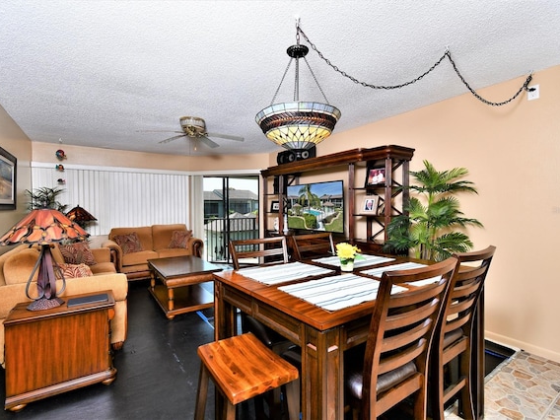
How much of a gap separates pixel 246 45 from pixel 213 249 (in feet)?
16.8

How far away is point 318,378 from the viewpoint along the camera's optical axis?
43.3 inches

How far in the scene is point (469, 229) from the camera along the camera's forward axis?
3040 millimetres

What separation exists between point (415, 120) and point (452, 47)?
1423 millimetres

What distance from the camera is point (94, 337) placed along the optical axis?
6.55 feet

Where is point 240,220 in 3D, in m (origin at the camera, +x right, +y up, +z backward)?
(-0.94, -0.24, -6.39)

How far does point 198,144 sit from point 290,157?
1.71m

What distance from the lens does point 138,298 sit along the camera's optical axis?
13.0 ft

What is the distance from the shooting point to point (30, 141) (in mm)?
4481

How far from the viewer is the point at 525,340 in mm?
2620

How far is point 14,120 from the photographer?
349 centimetres

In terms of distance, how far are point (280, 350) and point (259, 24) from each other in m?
2.03

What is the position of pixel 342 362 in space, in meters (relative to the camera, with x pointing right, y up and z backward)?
(0.26, -0.63, -1.15)

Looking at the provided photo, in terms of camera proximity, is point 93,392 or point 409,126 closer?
point 93,392

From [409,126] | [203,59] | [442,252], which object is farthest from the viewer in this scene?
[409,126]

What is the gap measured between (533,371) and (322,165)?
3028 mm

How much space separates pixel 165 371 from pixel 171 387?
0.25 m

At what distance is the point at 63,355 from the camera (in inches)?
75.0

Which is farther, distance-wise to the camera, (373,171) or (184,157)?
(184,157)

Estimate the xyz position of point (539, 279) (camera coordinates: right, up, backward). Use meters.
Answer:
(2.34, -0.63, -2.55)

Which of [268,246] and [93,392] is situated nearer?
[93,392]

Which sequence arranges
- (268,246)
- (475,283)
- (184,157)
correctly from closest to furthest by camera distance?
(475,283) → (268,246) → (184,157)

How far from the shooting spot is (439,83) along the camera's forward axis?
2.71 metres
